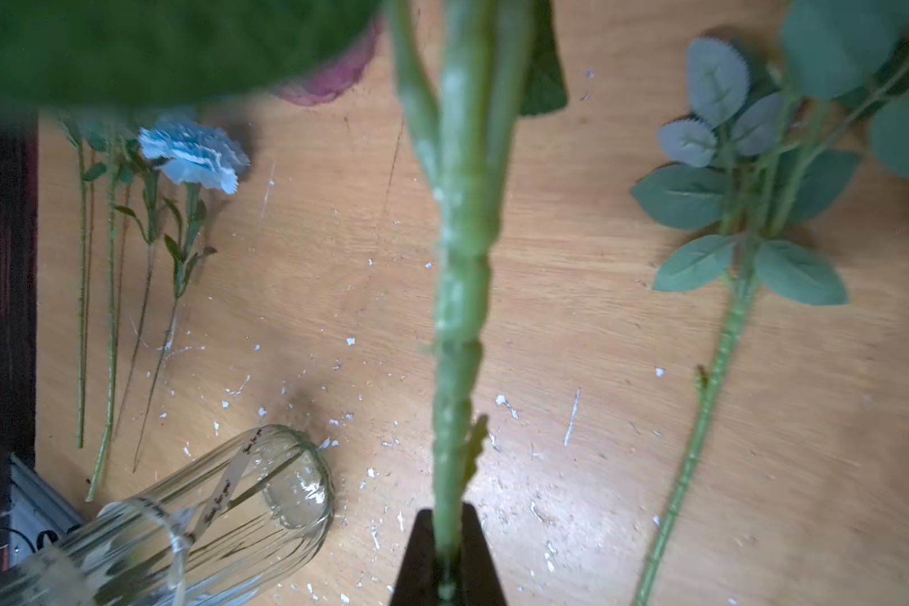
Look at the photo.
1. If objects were handed over in order from the top of the image to the bottom, which of the thin stem @ [169, 332] or the flower @ [207, 158] would be handed over first?
The flower.
2. For the thin stem @ [169, 332] to be deleted by the crop, which half of the frame should be trimmed off, right or left?
Left.
